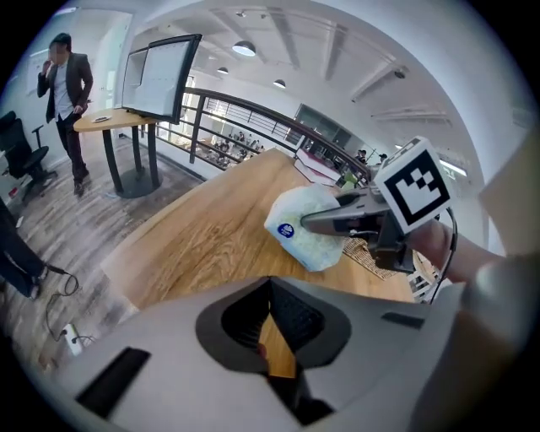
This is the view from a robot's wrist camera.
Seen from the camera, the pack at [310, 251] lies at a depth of 20 centimeters.
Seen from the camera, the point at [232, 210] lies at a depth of 28 centimeters.
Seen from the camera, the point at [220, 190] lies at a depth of 31 centimeters.
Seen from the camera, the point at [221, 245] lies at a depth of 21 centimeters.
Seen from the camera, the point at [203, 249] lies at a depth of 19 centimeters.
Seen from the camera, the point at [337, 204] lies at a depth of 17 centimeters.
